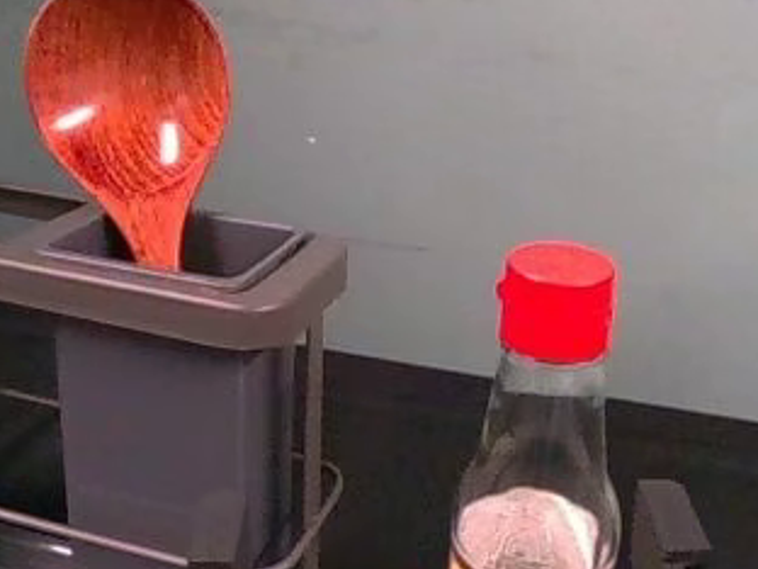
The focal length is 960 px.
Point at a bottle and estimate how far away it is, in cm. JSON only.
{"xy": [533, 526], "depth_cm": 24.8}
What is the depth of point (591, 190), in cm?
80.0
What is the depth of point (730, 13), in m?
0.734
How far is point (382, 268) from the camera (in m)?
0.872
